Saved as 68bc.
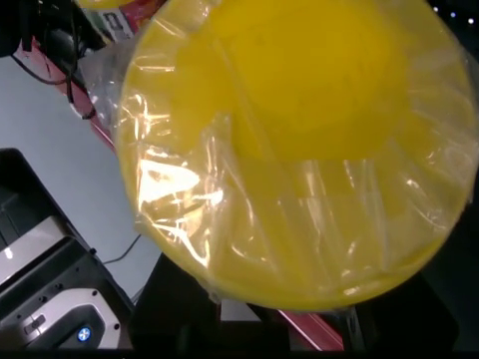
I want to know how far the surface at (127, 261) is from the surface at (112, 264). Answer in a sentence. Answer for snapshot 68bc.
It's about 0.07 metres.
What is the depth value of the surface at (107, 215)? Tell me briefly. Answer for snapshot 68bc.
1.45 metres, roughly.
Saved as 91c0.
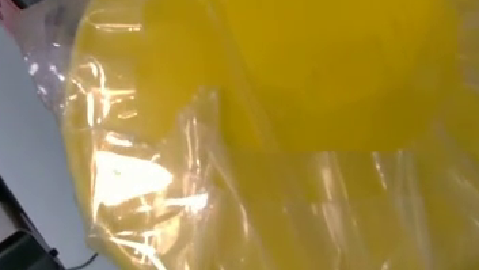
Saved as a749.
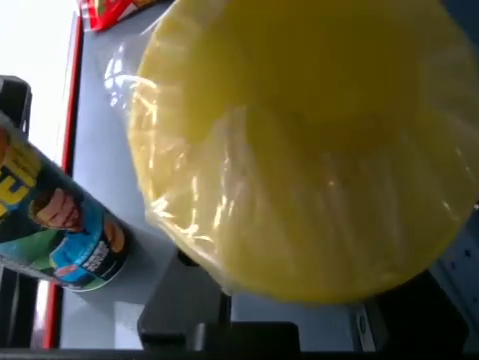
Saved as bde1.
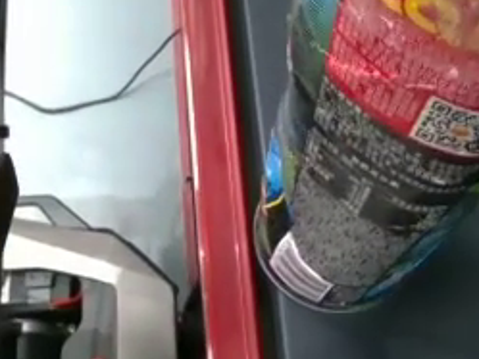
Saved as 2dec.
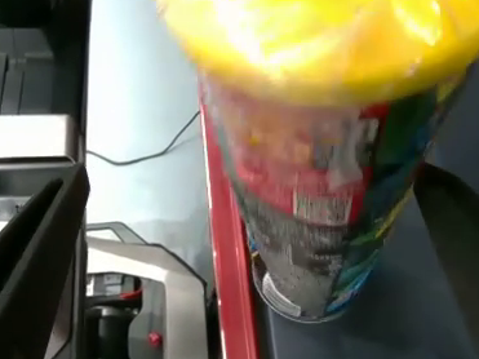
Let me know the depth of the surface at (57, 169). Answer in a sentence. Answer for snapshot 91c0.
It's 1.52 metres away.
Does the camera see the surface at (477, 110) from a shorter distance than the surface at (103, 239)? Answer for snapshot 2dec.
yes
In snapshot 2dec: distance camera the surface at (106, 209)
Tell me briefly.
Estimated at 1.26 metres.
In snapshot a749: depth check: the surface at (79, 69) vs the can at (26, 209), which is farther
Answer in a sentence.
The surface at (79, 69) is deeper.
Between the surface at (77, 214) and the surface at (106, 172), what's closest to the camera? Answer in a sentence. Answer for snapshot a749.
The surface at (77, 214) is closest.
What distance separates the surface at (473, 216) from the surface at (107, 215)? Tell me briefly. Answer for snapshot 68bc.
Looks like 1.41 metres.
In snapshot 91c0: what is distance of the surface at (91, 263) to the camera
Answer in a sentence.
The depth is 1.31 metres.
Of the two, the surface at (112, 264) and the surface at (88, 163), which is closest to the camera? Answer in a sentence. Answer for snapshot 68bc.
That's the surface at (112, 264).
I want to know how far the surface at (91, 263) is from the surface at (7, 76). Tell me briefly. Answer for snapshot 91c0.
Just about 0.91 metres.
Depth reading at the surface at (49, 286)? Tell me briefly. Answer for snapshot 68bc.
Estimated at 0.48 metres.
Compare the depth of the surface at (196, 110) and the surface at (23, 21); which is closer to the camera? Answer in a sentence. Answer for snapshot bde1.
That would be the surface at (196, 110).
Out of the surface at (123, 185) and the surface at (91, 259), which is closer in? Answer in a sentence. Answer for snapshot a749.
It's the surface at (91, 259).
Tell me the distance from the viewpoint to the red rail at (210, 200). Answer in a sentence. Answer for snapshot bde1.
The depth is 0.30 metres.
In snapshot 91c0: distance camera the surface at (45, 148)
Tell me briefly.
1.57 metres.
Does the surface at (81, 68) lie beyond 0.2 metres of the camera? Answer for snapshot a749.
yes
